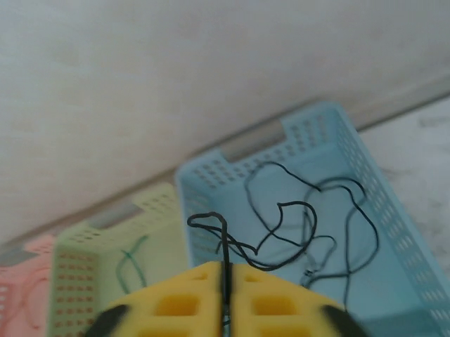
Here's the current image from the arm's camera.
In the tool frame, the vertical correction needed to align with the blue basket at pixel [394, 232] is 0.097 m down.
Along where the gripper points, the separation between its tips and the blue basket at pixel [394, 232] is 0.146 m.
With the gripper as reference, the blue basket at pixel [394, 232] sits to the right.
